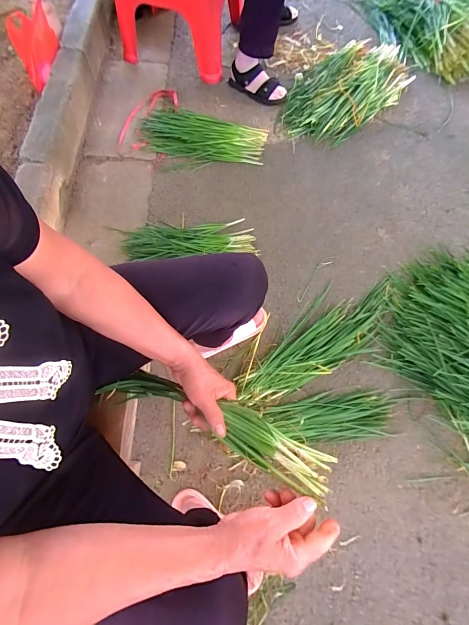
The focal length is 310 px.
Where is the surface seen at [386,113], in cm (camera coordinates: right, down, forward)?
(55.2, -72.8, 112.8)

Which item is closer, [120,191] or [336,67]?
[120,191]

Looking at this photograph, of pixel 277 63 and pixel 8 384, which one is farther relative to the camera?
pixel 277 63

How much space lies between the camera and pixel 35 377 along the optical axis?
0.282 m

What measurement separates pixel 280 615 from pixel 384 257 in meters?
0.926

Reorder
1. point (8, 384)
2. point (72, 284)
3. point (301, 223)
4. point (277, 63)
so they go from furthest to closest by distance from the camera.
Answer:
1. point (277, 63)
2. point (301, 223)
3. point (72, 284)
4. point (8, 384)

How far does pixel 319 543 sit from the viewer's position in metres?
0.342

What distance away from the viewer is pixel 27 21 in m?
1.005

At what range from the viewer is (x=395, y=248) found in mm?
984

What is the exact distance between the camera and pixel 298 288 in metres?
0.930

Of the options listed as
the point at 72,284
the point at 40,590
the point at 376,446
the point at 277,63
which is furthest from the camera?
the point at 277,63

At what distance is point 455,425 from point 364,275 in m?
0.443

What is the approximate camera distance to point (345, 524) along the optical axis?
754 millimetres

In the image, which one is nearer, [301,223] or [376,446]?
[376,446]

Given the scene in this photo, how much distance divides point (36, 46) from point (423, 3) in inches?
60.29

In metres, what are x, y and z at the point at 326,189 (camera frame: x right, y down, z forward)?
(0.303, -0.413, 1.035)

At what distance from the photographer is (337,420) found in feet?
2.622

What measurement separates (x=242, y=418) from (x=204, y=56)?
126.2cm

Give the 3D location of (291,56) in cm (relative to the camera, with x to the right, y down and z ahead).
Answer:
(23.1, -104.3, 123.2)

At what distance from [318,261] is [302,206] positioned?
19.1 centimetres

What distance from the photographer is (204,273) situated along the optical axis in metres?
0.455

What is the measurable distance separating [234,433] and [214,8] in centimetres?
129.2

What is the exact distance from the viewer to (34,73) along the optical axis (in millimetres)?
1124
